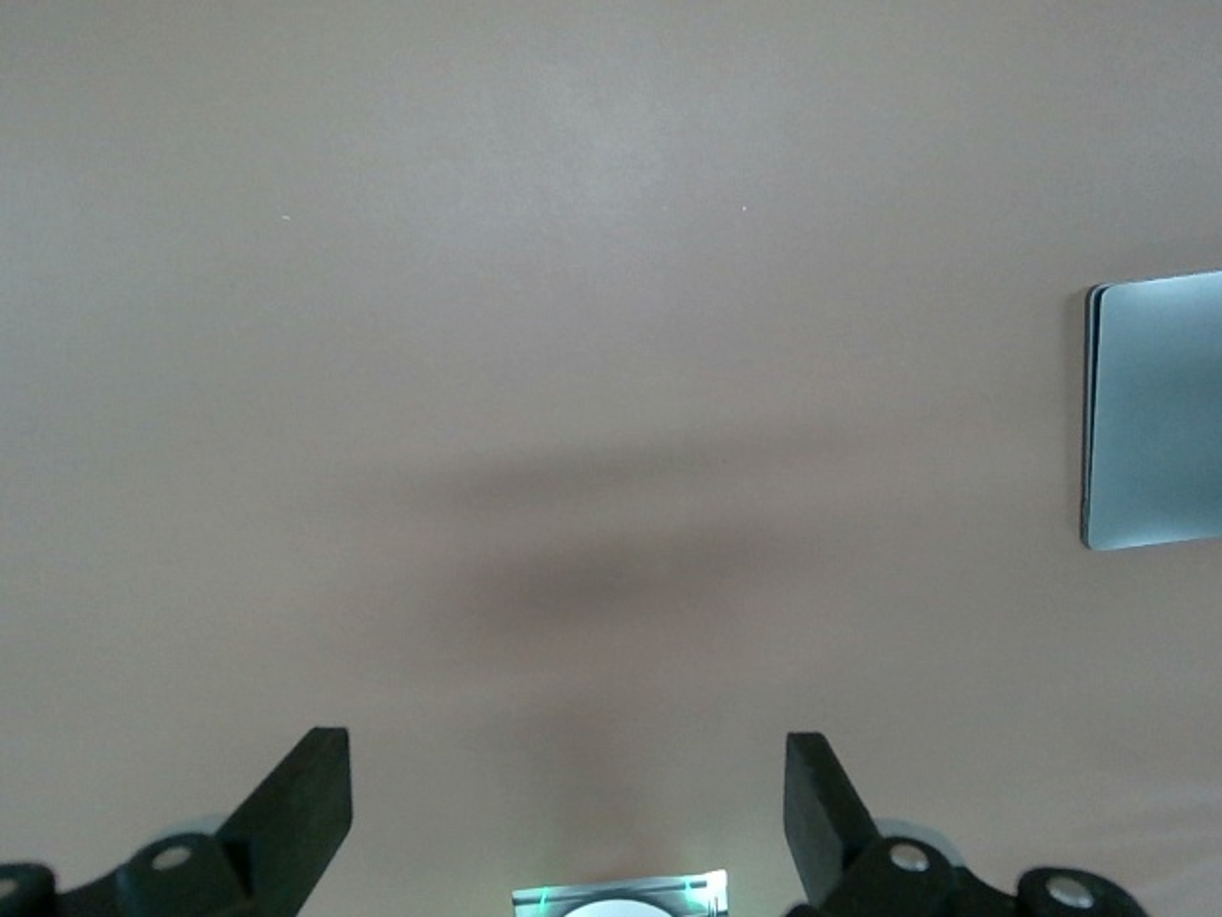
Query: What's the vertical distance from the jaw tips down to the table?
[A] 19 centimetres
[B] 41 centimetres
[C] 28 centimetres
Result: [B]
